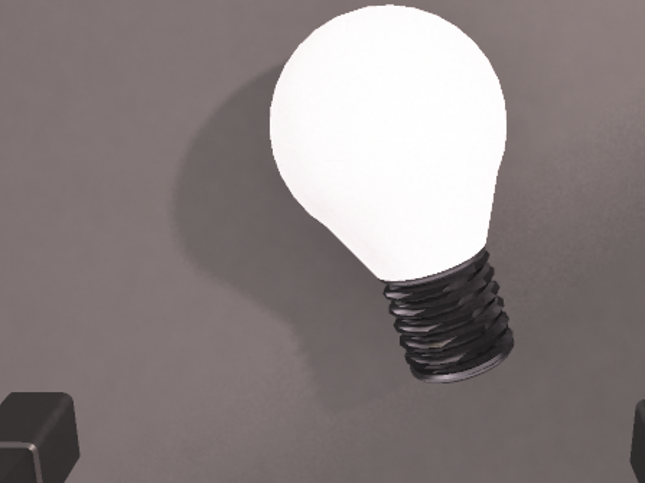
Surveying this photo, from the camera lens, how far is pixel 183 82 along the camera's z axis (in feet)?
0.723

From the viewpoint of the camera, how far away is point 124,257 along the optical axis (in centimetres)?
23.5

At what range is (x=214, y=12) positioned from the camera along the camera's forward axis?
0.215 meters

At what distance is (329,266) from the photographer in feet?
0.756

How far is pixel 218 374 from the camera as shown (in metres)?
0.242

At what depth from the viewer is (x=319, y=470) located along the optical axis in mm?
248

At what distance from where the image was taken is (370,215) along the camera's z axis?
178 mm

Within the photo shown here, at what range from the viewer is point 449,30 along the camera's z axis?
0.585 ft
